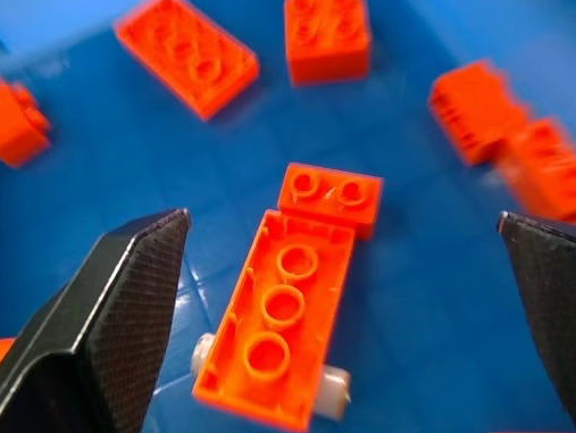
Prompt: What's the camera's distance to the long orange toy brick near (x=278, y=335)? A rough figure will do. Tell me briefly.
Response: Looks like 5 inches.

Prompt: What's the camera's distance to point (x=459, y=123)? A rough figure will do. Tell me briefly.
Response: Looks like 7 inches.

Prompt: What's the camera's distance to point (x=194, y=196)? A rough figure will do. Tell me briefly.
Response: Looks like 7 inches.

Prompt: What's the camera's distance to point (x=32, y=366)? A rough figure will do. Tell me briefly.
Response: Looks like 2 inches.

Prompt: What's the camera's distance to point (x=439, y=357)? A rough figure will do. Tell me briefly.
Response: Looks like 6 inches.

